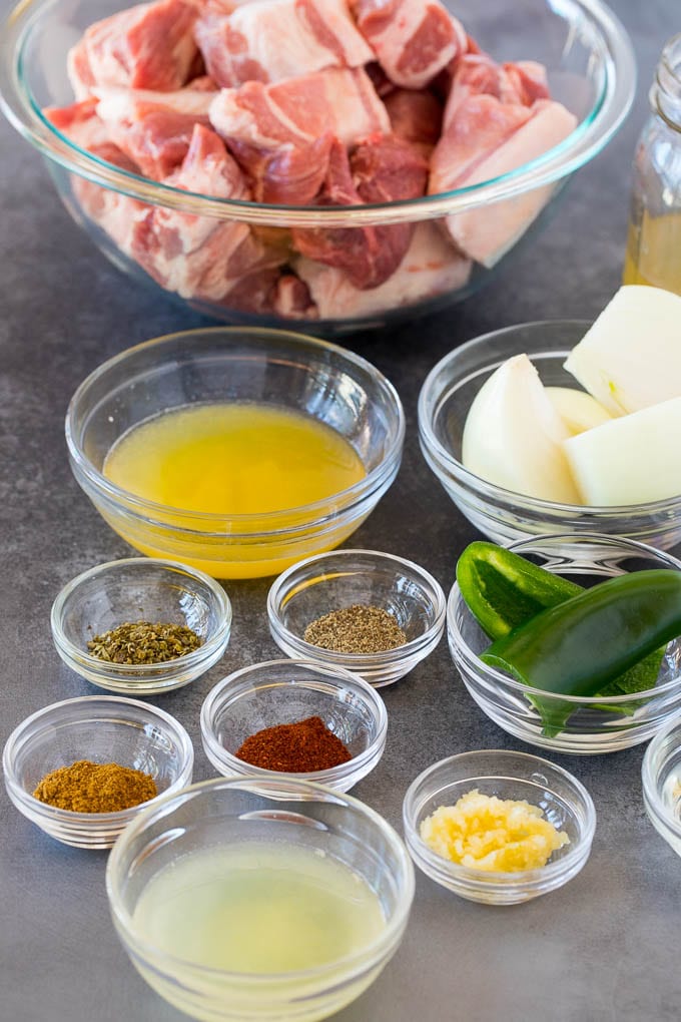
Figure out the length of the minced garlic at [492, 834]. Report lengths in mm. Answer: 46 mm
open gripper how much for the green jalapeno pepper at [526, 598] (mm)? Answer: 30 mm
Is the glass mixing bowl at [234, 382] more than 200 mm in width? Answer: No
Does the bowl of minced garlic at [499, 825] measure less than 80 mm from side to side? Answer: Yes
